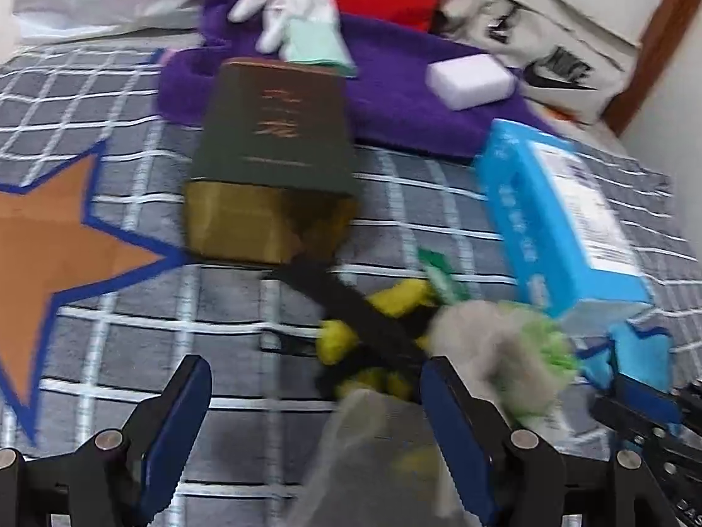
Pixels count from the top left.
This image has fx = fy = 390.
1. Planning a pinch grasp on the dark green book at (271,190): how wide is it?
Around 2.9 in.
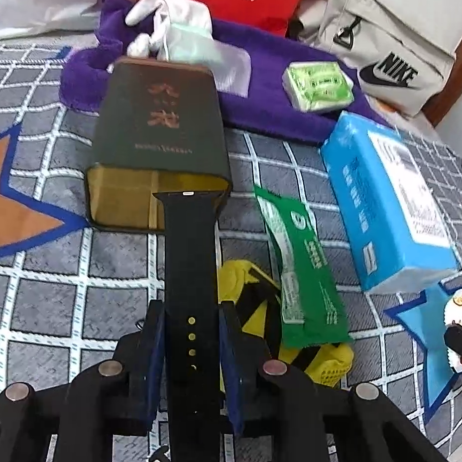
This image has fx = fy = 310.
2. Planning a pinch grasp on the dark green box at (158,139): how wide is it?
Around 2.9 in.
